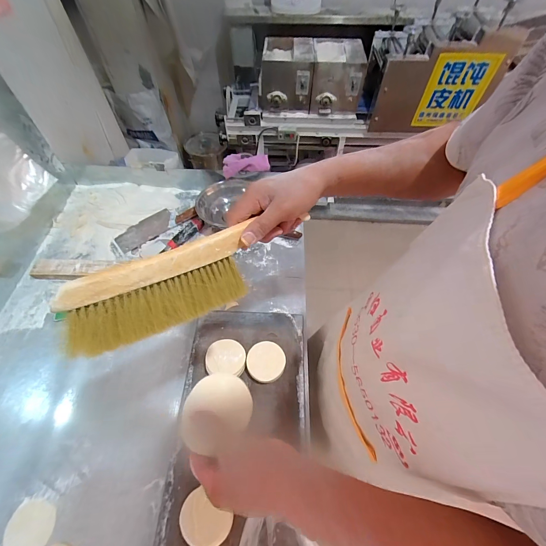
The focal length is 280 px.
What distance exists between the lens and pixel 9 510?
523mm

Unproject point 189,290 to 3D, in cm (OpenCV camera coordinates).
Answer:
(-10.6, 2.3, 35.3)

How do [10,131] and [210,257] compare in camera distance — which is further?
[10,131]

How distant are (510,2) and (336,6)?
2.966 feet

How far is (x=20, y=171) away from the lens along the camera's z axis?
726mm

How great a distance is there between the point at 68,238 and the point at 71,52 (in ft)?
2.173

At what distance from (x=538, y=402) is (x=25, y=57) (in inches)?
53.97

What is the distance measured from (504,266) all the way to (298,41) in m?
1.981

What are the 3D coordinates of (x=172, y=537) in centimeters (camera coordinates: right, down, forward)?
(-17.9, 46.9, 49.0)

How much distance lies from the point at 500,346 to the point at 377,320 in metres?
0.183

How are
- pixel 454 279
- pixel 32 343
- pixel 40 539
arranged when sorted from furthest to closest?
pixel 32 343 → pixel 40 539 → pixel 454 279

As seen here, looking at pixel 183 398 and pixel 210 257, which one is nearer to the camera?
pixel 210 257

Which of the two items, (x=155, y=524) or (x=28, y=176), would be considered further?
(x=28, y=176)

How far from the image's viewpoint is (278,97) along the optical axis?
1537 millimetres

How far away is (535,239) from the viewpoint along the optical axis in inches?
6.79

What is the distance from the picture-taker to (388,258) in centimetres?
200.9

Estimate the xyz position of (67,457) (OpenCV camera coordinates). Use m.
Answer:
(-0.420, 0.377, 0.565)

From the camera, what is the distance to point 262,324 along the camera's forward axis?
0.712 m

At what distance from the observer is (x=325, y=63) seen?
145.3cm

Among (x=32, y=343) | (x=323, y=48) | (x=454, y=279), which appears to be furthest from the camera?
(x=323, y=48)

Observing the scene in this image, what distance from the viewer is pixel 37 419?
1.971 feet

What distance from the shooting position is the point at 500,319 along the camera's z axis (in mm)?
172

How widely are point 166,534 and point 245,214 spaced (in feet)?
1.897
